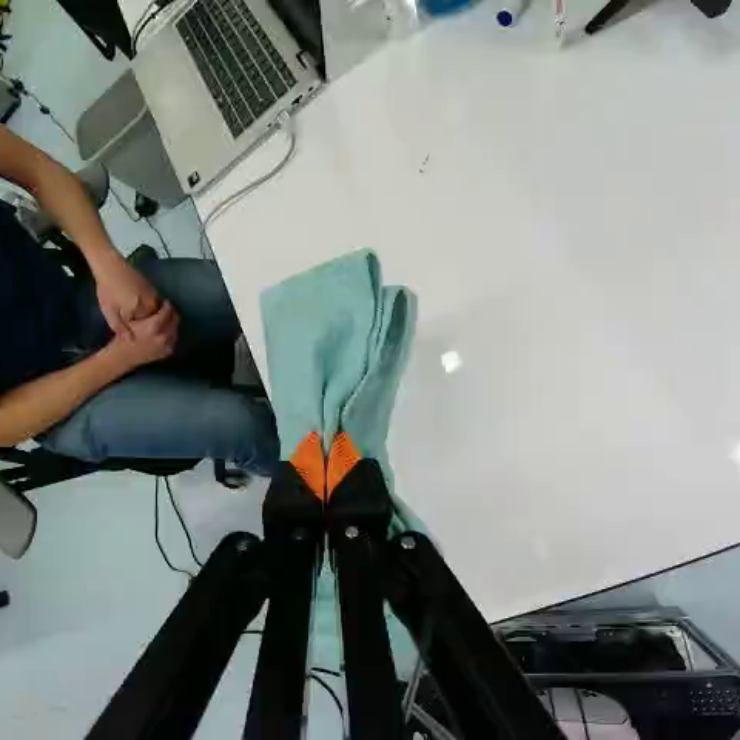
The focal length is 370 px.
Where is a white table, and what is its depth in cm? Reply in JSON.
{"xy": [588, 295], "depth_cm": 30.8}
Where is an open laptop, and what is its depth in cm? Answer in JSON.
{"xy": [221, 77], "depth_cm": 50.0}
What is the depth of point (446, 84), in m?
0.39
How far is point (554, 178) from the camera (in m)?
0.33
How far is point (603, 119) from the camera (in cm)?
32.2
